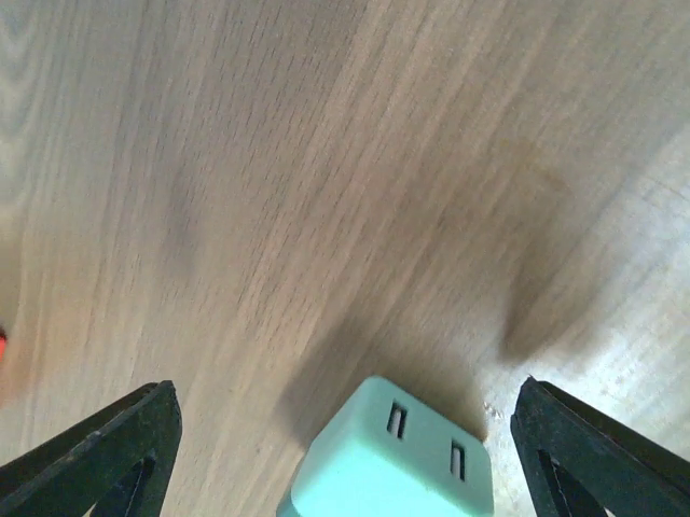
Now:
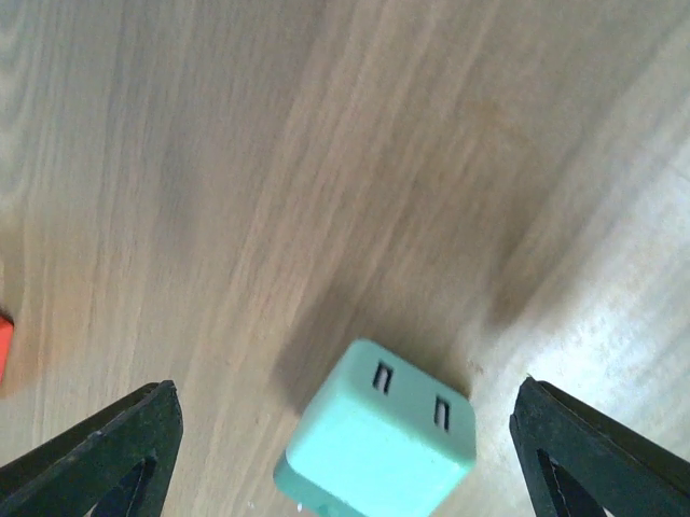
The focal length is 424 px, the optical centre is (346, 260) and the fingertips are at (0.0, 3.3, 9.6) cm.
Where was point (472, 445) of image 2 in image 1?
[489, 495]
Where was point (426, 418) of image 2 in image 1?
[442, 467]
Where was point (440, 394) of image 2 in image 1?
[455, 439]
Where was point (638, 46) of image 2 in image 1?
[687, 94]
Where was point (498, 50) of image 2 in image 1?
[538, 88]
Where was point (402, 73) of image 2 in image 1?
[434, 106]
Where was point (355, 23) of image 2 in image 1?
[386, 52]
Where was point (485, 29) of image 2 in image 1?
[526, 66]
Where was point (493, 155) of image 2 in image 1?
[525, 196]
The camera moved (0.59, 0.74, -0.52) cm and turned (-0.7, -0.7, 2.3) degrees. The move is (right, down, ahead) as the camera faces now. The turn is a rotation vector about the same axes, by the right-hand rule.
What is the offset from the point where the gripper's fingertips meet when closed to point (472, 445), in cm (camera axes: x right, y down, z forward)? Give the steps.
Match in image 1: (489, 495)
Lens distortion: small
Corrected for the turn = (489, 495) rotated by (0.7, 0.7, -2.3) degrees = (503, 483)
Disparity in y = 483 - 445 = 38 px
Pixels from centre = 483 - 260 = 223 px
Depth = (focal length * move down - pixels from centre * move ahead) / disparity = (424 * 0.74 - 223 * (-0.52)) / 38 = (313.76 - (-115.96)) / 38 = 429.72 / 38 = 11.3 cm
Right of the camera = (x - centre x) * depth / focal length = (472 - 346) * 11.3 / 424 = 3.4 cm
Down from the camera = (y - centre y) * depth / focal length = (445 - 260) * 11.3 / 424 = 4.9 cm
Offset = (right, down, depth) - fingertips = (3.4, 4.9, 11.3) - (0.0, 3.3, 9.6) = (3.4, 1.6, 1.7) cm
Between the fingers? no
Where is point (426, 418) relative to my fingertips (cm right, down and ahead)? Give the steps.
Match in image 1: (442, 467)
Lens distortion: small
Corrected for the turn = (442, 467) rotated by (0.7, 0.7, -2.3) degrees = (455, 457)
Disparity in y = 457 - 418 = 39 px
Pixels from centre = 457 - 260 = 197 px
Depth = (focal length * move down - pixels from centre * move ahead) / disparity = (424 * 0.74 - 197 * (-0.52)) / 39 = (313.76 - (-102.44)) / 39 = 416.2 / 39 = 10.7 cm
Right of the camera = (x - centre x) * depth / focal length = (426 - 346) * 10.7 / 424 = 2.0 cm
Down from the camera = (y - centre y) * depth / focal length = (418 - 260) * 10.7 / 424 = 4.0 cm
Offset = (right, down, depth) - fingertips = (2.0, 4.0, 10.7) - (0.0, 3.3, 9.6) = (2.0, 0.7, 1.1) cm
Between the fingers? maybe
